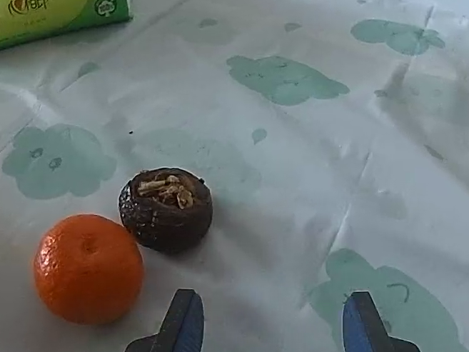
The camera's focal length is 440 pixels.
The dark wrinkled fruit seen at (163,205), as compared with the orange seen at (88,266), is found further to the right in the image.
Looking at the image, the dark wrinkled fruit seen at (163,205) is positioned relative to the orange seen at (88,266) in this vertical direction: up.
